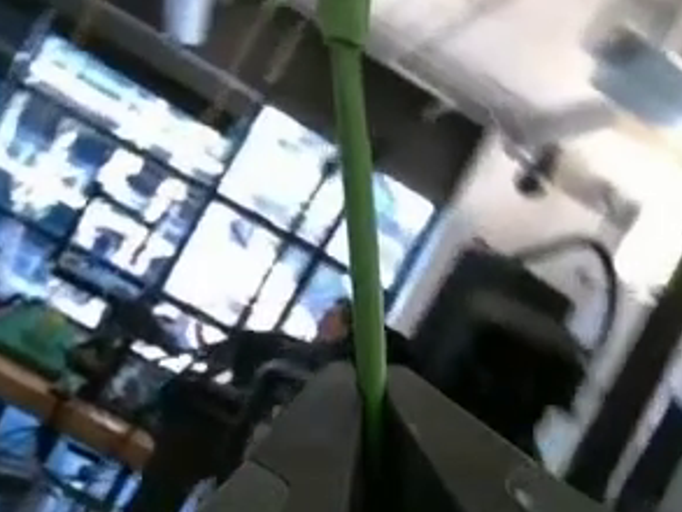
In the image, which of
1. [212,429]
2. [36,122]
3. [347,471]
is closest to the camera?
[347,471]

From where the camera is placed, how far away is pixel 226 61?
450.6 cm

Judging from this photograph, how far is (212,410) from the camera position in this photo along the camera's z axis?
644 mm

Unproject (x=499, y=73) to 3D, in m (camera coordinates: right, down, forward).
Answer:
(0.901, -1.048, 4.408)

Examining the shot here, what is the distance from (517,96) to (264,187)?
1.602m

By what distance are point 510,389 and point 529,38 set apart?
3.889m

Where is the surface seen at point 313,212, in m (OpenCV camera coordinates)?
(-0.171, -0.251, 4.435)

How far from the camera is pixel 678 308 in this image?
703 millimetres

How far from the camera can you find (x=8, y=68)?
414.7 centimetres

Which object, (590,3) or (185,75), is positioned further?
(185,75)

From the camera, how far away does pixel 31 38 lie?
13.773 feet

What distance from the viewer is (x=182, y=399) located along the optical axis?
0.658 m

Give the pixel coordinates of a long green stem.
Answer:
[347,124]

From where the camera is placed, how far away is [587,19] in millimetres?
3544

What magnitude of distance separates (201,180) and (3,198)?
1.085 m

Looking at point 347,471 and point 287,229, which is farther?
point 287,229

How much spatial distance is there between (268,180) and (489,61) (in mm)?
1423

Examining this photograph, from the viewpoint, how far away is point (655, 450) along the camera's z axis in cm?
314.6
